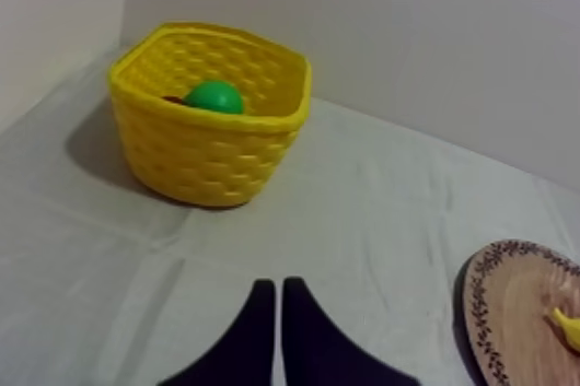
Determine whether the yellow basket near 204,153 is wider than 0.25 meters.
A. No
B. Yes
A
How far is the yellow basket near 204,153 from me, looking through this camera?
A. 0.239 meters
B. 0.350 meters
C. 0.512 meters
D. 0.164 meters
B
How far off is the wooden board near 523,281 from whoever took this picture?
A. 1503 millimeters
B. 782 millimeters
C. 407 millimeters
C
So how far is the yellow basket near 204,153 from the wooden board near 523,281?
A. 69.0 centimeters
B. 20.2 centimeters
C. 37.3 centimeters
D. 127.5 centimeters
C
